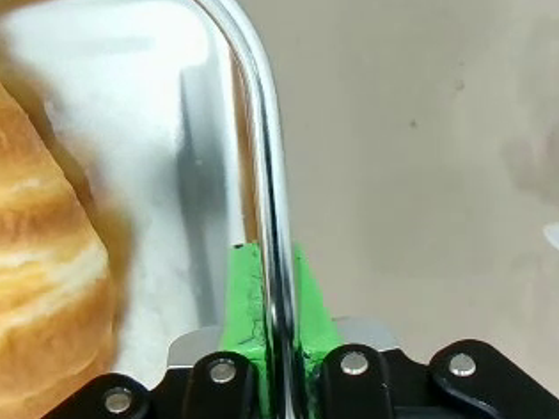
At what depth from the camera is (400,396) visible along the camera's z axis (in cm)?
10.5

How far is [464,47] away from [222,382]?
7.85 inches

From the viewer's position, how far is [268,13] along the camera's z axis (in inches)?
9.90

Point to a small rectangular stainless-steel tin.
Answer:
(256, 121)

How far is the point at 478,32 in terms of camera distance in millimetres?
253

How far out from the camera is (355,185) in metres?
0.280

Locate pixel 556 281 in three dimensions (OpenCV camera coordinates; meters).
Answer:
(0.136, 0.038, 0.299)

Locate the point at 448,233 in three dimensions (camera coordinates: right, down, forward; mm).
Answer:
(77, 12, 289)

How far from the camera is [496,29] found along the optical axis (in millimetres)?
252

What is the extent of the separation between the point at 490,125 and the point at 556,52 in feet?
0.143

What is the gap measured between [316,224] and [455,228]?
0.064 m

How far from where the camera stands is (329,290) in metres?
0.300

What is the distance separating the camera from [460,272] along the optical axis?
0.972 ft

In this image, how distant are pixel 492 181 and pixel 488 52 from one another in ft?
0.193

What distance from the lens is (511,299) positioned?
302 mm
